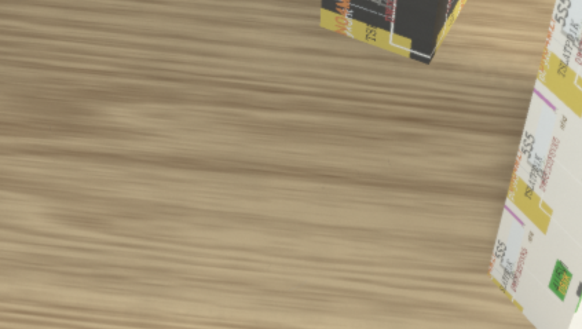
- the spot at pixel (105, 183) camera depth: 69.5 centimetres.
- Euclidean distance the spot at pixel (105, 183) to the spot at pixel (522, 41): 28.9 centimetres.
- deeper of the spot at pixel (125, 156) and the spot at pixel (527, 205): The spot at pixel (125, 156).
